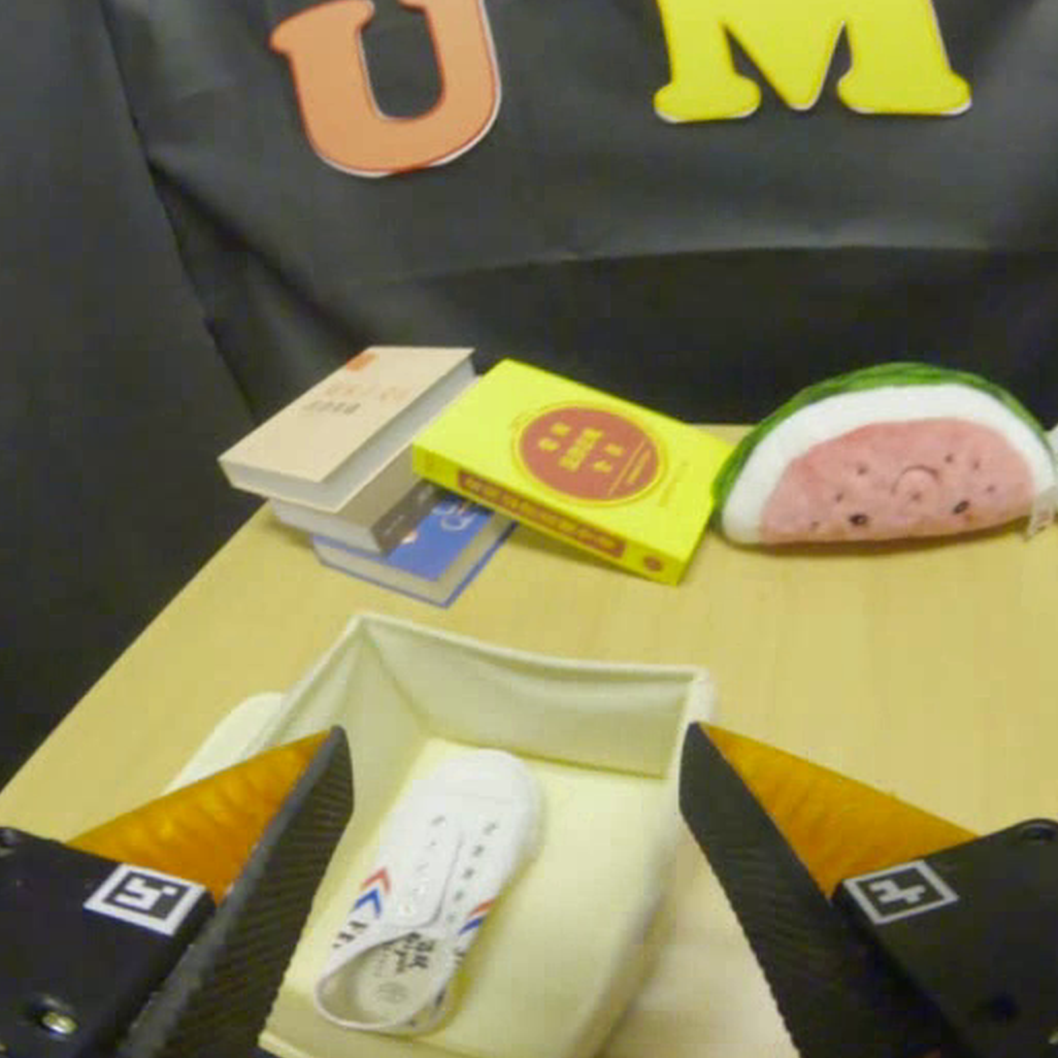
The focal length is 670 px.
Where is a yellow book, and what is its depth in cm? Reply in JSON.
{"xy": [576, 469], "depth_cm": 56.0}
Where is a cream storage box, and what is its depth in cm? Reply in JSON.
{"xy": [514, 693], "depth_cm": 31.7}
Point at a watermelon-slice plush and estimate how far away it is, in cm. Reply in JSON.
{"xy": [887, 460], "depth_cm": 45.8}
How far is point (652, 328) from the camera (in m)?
0.779
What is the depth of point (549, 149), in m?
0.704
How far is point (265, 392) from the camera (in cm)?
101.0
